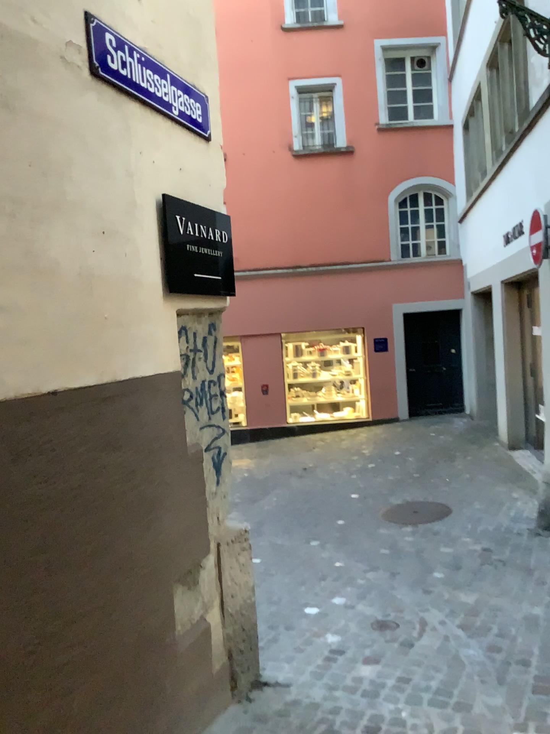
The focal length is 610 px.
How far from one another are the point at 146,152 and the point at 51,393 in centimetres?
109

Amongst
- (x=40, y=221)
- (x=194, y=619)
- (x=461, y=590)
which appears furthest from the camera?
(x=461, y=590)

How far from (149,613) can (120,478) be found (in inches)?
21.5

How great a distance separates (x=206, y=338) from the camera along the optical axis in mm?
2865

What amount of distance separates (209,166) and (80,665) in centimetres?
214

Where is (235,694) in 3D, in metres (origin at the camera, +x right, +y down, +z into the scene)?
(-0.19, 1.63, 2.97)

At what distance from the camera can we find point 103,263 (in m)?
2.13

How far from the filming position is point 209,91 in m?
2.96

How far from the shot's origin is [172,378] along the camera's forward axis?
253 cm

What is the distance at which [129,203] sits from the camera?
2299 mm

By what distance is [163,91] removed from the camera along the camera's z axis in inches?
99.3

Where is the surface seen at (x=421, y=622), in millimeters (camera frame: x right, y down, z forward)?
(913, 1629, 3781)

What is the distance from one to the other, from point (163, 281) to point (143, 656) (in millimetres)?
1425

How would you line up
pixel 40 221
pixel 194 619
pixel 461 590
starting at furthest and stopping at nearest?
pixel 461 590
pixel 194 619
pixel 40 221

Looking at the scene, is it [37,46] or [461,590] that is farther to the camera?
[461,590]

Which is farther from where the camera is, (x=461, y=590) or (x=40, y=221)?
(x=461, y=590)

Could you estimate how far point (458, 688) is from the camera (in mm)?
2988

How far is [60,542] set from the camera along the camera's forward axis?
1.85 m

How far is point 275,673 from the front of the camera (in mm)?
3213

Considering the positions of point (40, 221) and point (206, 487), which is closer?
point (40, 221)

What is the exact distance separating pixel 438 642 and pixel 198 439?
196 cm

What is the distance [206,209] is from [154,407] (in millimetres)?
980

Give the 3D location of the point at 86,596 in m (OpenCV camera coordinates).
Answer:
(-0.60, 0.76, 1.95)
